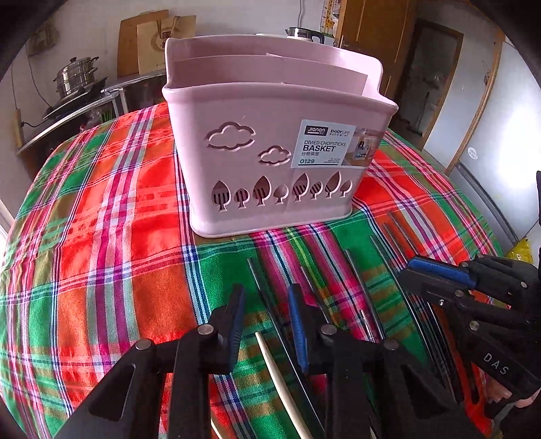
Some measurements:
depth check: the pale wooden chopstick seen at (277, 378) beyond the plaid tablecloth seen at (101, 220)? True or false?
False
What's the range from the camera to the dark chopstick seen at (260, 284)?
Approximately 5.3 inches.
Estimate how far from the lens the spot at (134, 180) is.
The depth is 7.1 inches.
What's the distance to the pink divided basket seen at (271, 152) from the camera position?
It's roughly 4.5 inches from the lens.
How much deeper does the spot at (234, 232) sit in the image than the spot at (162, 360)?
3.7 inches.
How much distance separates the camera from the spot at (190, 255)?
5.5 inches or so.
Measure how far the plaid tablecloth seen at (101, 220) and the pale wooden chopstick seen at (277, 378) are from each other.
Roughly 7.7 inches in a straight line.
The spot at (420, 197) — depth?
Roughly 8.5 inches.
